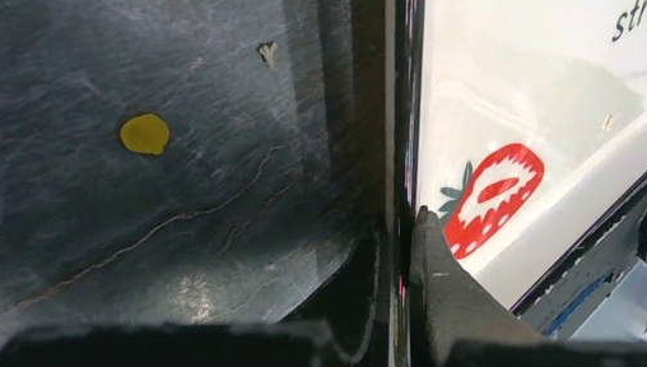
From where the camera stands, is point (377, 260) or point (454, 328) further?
point (377, 260)

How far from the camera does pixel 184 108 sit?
0.312 ft

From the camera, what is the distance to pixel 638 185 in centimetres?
33.1

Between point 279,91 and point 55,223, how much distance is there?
0.042 meters

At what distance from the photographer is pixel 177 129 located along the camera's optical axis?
3.81 inches

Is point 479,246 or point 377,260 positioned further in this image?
point 479,246

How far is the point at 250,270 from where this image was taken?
0.129 meters

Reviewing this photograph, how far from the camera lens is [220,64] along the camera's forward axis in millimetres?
95

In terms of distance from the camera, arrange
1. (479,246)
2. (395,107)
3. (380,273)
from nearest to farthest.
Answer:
(380,273), (395,107), (479,246)

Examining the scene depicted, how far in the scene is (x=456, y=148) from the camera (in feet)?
0.506

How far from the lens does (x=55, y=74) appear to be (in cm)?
8.0

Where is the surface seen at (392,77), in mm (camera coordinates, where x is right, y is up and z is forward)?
(16, 24, 121)

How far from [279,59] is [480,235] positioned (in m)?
0.124

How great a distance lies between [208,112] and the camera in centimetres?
9.9

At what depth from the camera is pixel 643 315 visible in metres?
0.714

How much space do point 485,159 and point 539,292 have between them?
0.534 ft

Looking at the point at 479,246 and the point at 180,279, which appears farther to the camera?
the point at 479,246

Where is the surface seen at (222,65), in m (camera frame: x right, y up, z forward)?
(-0.017, 0.020, 0.095)

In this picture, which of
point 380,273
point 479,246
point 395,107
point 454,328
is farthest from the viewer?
point 479,246

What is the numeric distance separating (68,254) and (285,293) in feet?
0.190

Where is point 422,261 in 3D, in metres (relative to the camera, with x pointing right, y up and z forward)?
(0.019, -0.015, 0.105)

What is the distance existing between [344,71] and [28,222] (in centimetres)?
6.1

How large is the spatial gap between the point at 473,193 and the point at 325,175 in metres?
0.069
